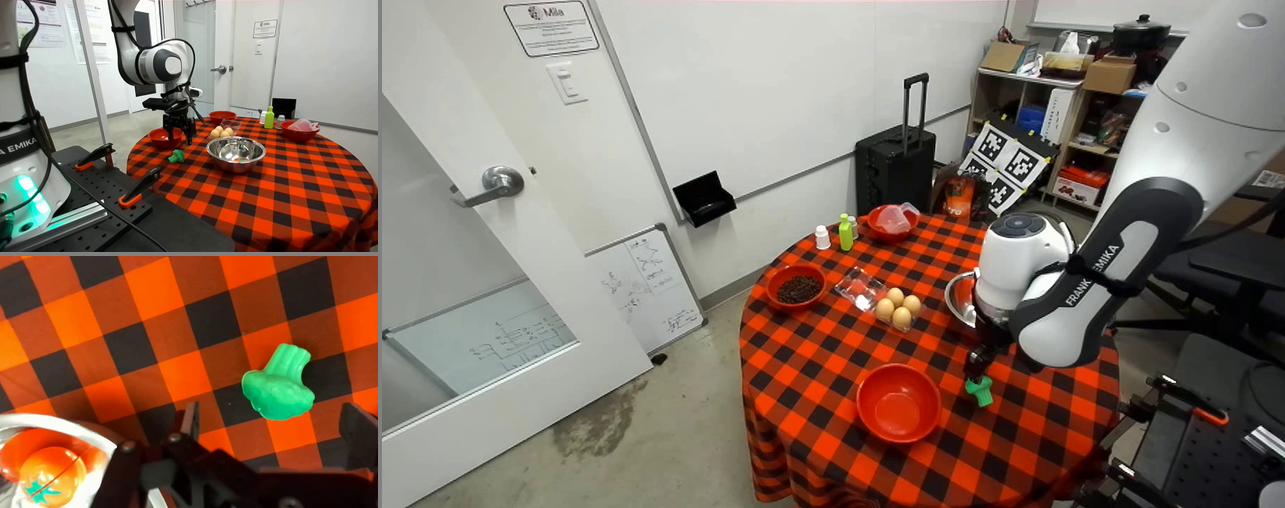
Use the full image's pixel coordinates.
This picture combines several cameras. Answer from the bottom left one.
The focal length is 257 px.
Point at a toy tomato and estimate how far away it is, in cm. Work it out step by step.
Location: (53, 473)
Opposite edges: (25, 460), (75, 491)
Size in pixels = sqrt((75 - 25)^2 + (491 - 460)^2) = 59 px
Physical size ≈ 5.4 cm
Depth = focal length * physical size / size in pixels = 257 * 5.4 / 59 = 23.5 cm
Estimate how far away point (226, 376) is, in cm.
24.3
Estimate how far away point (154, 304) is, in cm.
23.0
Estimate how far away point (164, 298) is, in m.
0.228
